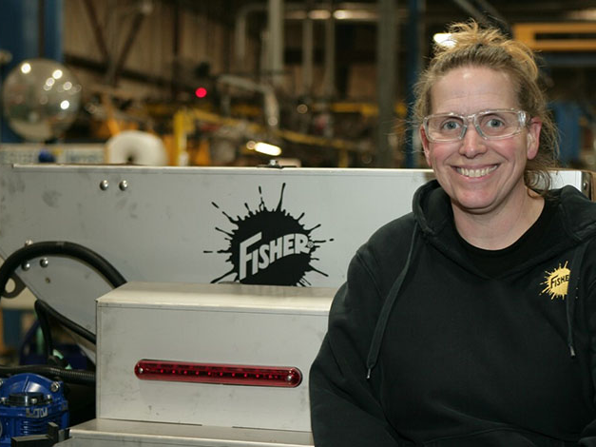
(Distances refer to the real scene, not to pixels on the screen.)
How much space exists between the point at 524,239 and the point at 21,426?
110 cm

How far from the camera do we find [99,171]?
82.6 inches

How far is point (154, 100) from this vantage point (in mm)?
8358

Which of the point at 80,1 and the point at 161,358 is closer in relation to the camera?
the point at 161,358

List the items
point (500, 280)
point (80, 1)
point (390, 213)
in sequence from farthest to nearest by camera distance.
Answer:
1. point (80, 1)
2. point (390, 213)
3. point (500, 280)

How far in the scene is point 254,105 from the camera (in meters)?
10.1

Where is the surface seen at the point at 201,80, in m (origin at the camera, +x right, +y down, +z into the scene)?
(-0.94, -1.38, 8.91)

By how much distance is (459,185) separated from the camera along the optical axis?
1633 mm

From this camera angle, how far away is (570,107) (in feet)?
39.0

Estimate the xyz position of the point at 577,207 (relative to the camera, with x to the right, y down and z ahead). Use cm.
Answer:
(50, -3, 162)

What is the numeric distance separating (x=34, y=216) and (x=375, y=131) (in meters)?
3.67

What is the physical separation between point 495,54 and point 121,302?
878 mm

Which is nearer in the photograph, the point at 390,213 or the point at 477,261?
the point at 477,261

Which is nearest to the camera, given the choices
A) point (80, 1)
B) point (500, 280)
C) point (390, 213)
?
point (500, 280)

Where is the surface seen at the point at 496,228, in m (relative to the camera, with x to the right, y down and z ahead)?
(0.36, 0.01, 1.66)

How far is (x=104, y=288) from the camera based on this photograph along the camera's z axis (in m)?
2.13

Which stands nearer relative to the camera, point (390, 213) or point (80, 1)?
point (390, 213)

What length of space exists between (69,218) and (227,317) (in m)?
0.55

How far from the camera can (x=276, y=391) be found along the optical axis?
181cm

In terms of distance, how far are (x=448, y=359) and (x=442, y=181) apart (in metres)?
0.32

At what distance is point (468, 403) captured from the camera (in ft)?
5.23

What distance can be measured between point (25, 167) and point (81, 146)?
11.8 feet

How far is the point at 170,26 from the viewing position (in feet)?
52.5
